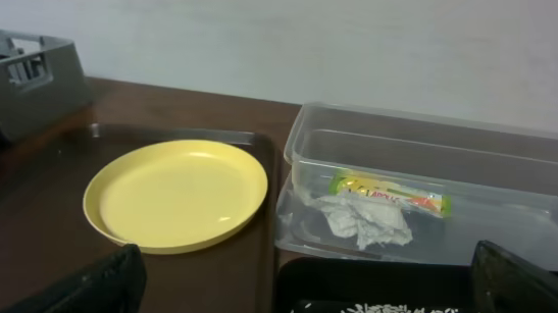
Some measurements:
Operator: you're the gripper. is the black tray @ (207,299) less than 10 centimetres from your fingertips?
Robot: No
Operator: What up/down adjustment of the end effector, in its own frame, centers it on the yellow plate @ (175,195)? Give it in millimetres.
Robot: Go 126 millimetres down.
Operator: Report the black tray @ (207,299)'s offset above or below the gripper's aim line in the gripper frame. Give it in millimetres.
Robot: Go 147 millimetres down.
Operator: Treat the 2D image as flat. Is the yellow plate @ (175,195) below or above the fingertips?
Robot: The yellow plate @ (175,195) appears above the fingertips in the 2D image.
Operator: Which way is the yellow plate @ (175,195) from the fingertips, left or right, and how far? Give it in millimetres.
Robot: Something like 141 millimetres to the left.
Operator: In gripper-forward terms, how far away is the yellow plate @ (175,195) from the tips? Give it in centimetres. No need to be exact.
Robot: Roughly 24 centimetres.
